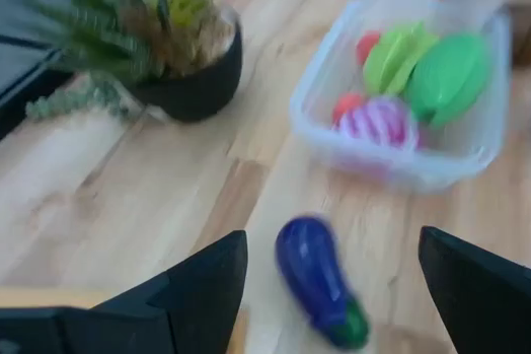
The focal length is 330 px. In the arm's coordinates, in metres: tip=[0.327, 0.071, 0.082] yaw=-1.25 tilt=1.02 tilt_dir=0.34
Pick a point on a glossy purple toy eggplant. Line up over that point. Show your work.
Glossy purple toy eggplant: pixel (318, 279)
Spot straight below the gripper: (326, 308)
Error right in the picture ≈ -0.003 m
Error up in the picture ≈ 0.013 m
Picture right, in the arm's axes = (cos(yaw), sin(yaw)) = (cos(-1.25), sin(-1.25)) = (0.315, -0.949)
Picture up, in the arm's axes = (-sin(yaw), cos(yaw)) = (0.949, 0.315)
Move = error right * picture right + error up * picture up = -0.003 * (0.315, -0.949) + 0.013 * (0.949, 0.315) = (0.011, 0.007) m
Goal = tip + move = (0.327, 0.071) + (0.011, 0.007) = (0.338, 0.078) m
Distance to move = sqrt(0.011^2 + 0.007^2) = 0.013 m
Lined up already (within 0.02 m)? 0.013 < 0.02, so yes
